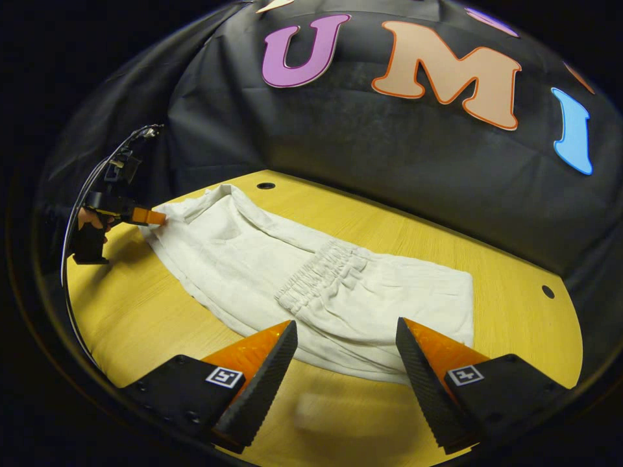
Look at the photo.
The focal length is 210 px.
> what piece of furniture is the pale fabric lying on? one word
table
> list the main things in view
A pale piece of fabric with a gathered section, a yellow wood-look table, a dark backdrop with colourful letters, gripper fingers in front and another gripper at the left.
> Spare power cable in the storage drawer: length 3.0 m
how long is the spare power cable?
3.0 m
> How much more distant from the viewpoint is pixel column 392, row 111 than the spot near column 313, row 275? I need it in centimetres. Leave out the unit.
12.4
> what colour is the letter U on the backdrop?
purple
